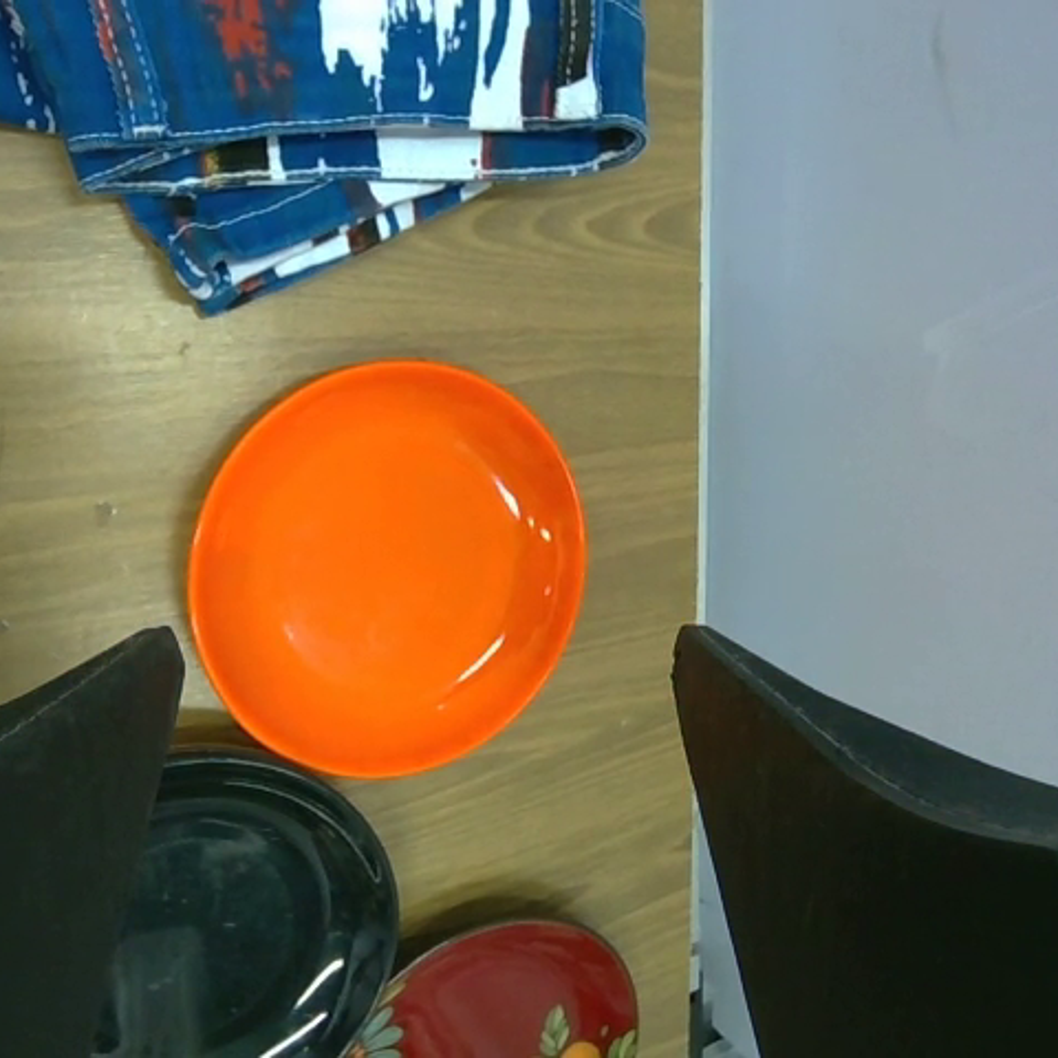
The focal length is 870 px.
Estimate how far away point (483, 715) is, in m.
0.336
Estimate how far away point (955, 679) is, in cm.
33.0
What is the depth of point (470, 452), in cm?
32.5
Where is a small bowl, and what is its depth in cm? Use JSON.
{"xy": [512, 990], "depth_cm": 37.2}
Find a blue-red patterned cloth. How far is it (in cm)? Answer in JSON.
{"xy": [272, 137], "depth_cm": 25.6}
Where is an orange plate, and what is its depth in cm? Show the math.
Location: (386, 574)
Endpoints: (387, 362), (387, 776)
Apparent size = 776 - 362 = 414 px
True size: about 15.0 cm
Depth = focal length * true size / apparent size = 870 * 15.0 / 414 = 31.5 cm
